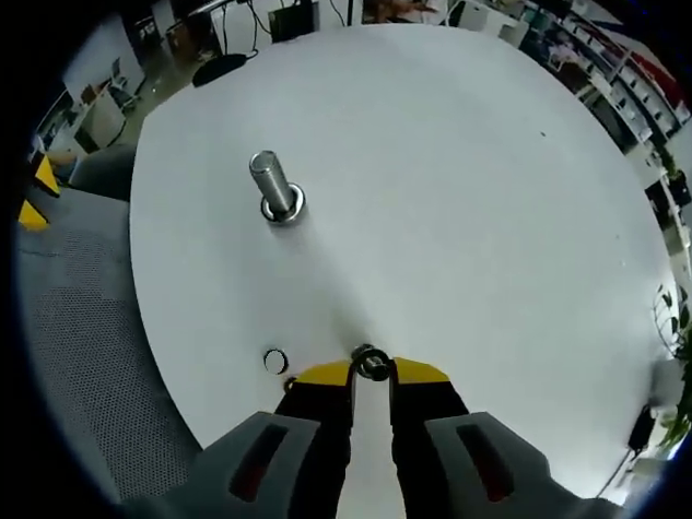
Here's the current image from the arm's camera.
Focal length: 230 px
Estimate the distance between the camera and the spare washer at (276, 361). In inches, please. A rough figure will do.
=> The spare washer at (276, 361) is at a depth of 6 inches.
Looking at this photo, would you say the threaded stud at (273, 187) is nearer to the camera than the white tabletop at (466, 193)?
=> yes
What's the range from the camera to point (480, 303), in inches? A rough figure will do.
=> Point (480, 303) sits 6 inches from the camera.
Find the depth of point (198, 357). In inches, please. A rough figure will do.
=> From where the picture was taken, point (198, 357) is about 6 inches away.
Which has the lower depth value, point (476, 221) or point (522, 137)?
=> Of point (476, 221) and point (522, 137), the shallower in depth is point (476, 221).
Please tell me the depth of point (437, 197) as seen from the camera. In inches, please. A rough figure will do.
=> Looking through the camera, point (437, 197) is about 7 inches away.
